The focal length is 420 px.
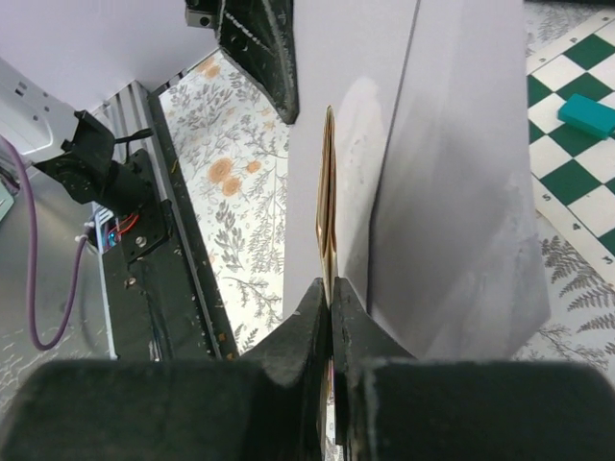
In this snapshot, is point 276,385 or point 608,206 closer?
point 276,385

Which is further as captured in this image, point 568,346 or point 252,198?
point 252,198

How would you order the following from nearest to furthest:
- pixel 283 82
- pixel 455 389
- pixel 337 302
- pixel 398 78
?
pixel 455 389 < pixel 337 302 < pixel 398 78 < pixel 283 82

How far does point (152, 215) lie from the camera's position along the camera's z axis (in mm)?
589

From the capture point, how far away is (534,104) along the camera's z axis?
0.409 meters

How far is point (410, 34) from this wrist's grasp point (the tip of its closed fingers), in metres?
0.105

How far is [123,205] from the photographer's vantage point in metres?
0.589

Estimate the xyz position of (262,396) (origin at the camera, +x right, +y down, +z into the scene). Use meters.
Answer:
(-0.004, 0.015, 0.036)

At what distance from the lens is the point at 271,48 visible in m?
0.234

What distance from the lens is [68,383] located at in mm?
34

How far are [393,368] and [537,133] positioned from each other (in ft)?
1.425

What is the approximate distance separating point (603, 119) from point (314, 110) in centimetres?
30.0

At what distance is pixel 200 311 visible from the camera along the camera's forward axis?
1.590 feet

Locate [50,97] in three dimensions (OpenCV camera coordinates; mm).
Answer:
(-282, -147, 474)

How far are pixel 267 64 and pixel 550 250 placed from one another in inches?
10.84

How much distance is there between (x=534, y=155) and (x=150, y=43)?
68.6 cm

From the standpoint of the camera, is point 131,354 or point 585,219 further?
point 131,354

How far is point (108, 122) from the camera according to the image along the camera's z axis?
0.776 meters

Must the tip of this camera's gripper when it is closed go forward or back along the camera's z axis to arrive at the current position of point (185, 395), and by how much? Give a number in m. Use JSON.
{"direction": "back", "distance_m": 0.116}

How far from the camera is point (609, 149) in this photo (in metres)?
0.356

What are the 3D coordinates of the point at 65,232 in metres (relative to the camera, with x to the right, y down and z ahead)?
(-0.381, 0.004, 0.677)

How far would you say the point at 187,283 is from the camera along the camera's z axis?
511mm

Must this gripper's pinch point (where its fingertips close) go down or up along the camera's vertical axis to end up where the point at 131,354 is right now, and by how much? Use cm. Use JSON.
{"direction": "down", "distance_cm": 12.6}

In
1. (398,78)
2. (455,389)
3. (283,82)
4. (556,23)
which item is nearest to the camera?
(455,389)

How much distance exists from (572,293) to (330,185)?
283mm

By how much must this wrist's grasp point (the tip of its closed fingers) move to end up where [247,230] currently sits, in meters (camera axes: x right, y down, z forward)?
(-0.080, -0.021, 0.359)

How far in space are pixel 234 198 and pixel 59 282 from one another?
30.5 cm
